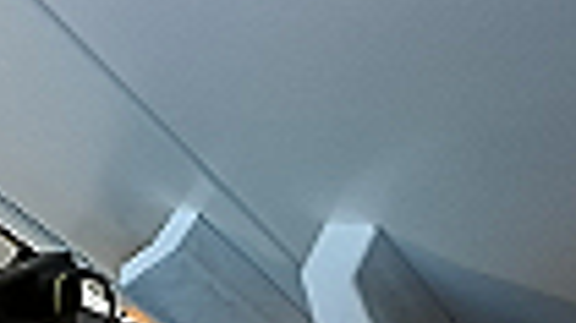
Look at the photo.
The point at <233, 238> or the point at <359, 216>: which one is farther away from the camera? the point at <233, 238>
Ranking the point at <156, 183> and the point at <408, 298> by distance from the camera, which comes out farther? the point at <156, 183>
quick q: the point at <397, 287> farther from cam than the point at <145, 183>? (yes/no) no
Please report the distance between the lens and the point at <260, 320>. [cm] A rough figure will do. 16 centimeters
